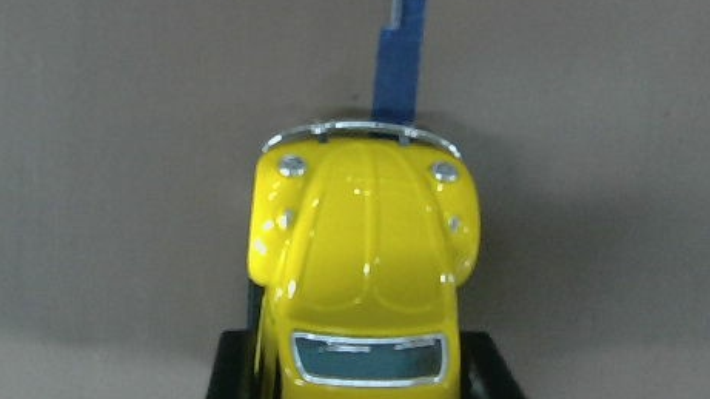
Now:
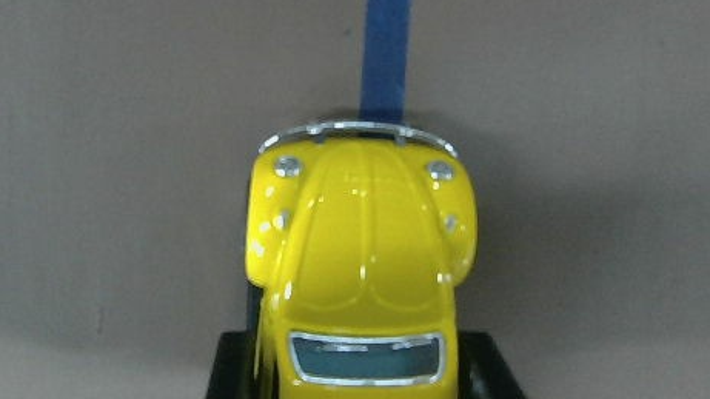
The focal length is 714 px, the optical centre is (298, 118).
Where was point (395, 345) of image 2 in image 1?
moved
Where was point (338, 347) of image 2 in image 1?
moved
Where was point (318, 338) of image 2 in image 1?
moved
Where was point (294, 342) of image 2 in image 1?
moved
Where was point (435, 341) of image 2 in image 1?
moved
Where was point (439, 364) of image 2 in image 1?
moved
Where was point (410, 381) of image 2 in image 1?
moved
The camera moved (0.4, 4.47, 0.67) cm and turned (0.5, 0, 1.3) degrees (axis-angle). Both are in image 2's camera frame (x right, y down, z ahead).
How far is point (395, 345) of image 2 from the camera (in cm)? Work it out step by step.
In image 1: it moved, so can't triangulate
Depth: about 13.2 cm
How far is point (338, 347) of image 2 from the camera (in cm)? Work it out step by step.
In image 1: it moved, so can't triangulate
Depth: about 13.1 cm
